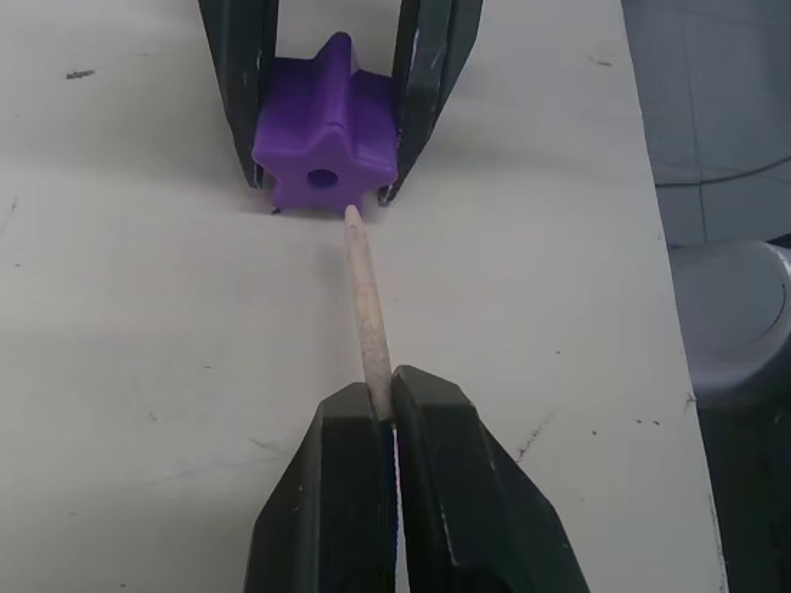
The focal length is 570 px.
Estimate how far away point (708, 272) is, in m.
0.288
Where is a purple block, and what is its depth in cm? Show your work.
Position in the image: (324, 143)
Opposite edges: (324, 46), (324, 208)
Size in the image = 208 - 46 = 162 px
Actual size ≈ 3.6 cm
Depth = focal length × actual size / size in the image = 570 × 3.6 / 162 = 12.7 cm
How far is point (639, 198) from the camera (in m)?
0.152
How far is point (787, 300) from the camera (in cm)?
26.0
